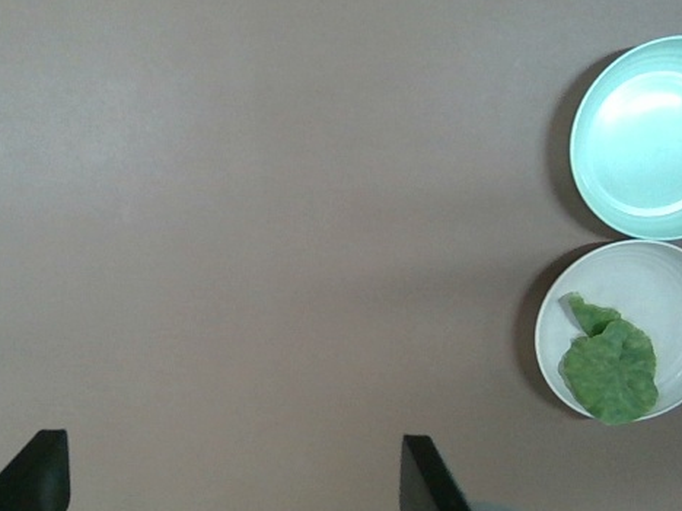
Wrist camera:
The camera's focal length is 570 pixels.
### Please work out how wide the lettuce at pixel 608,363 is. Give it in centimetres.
Roughly 9.9 cm.

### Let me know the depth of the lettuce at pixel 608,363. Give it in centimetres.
Roughly 58.9 cm.

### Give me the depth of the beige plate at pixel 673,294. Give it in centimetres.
Roughly 59.5 cm.

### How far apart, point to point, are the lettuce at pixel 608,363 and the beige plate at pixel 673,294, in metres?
Roughly 0.103 m.

